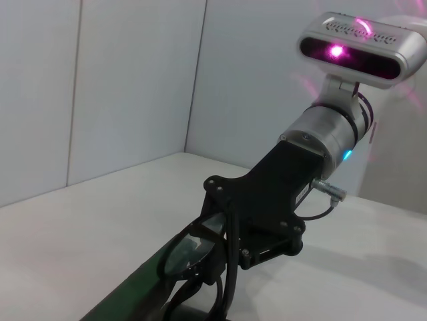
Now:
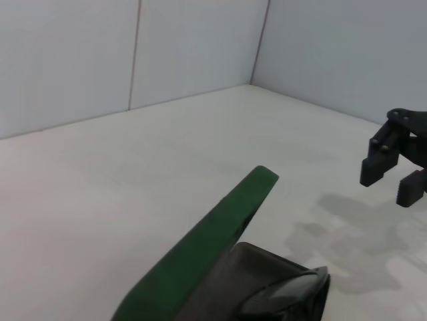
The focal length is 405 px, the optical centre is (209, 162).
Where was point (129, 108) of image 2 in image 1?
[67, 184]
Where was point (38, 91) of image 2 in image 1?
out of view
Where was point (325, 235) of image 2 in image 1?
[242, 286]
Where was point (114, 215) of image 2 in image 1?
[51, 288]
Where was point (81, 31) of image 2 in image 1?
[18, 122]
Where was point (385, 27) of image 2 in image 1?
[292, 99]
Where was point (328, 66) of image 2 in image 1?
[249, 133]
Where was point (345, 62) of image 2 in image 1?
[263, 129]
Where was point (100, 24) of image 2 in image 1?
[36, 114]
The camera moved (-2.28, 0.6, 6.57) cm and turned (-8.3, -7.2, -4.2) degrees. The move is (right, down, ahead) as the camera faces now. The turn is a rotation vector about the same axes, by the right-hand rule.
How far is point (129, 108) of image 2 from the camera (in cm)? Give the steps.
Same point in image 1: (67, 184)
Lens distortion: small
Without the rotation = (67, 184) rotated by (8.3, 7.2, 4.2) degrees = (123, 117)
Shift in y = 117 − 108 = 9 px, too small to triangulate
Estimated depth ≈ 56.9 cm
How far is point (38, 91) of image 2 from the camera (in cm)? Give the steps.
Same point in image 1: out of view, so can't triangulate
Estimated depth ≈ 42.9 cm
